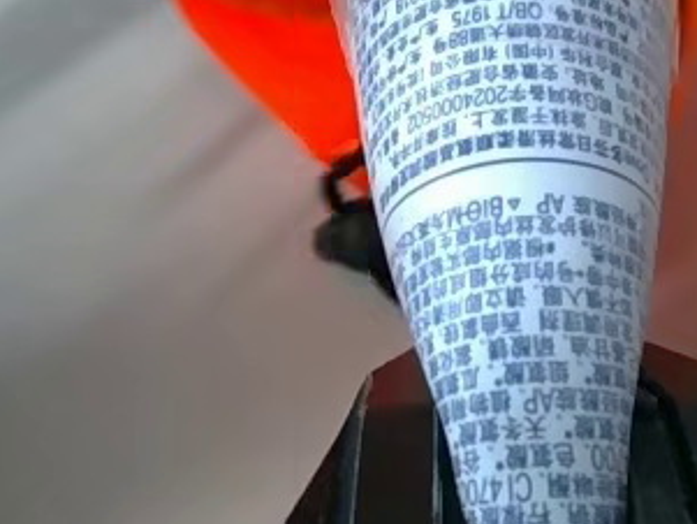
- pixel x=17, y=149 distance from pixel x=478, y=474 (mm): 278
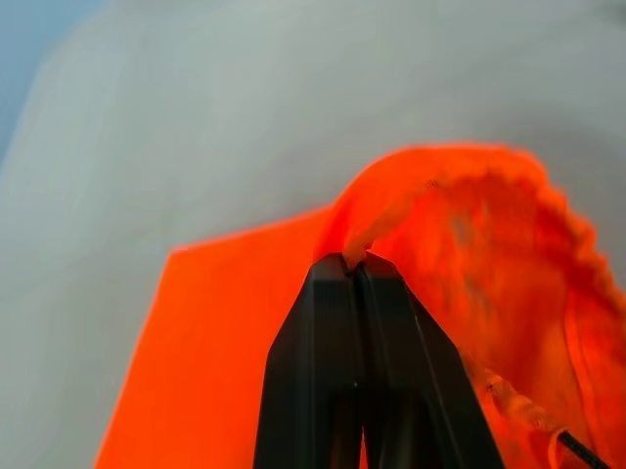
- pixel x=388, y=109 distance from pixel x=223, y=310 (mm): 132
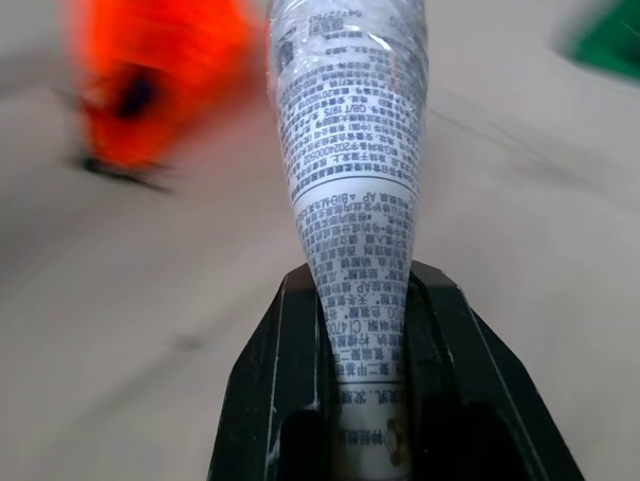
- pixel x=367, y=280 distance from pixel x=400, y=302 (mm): 7
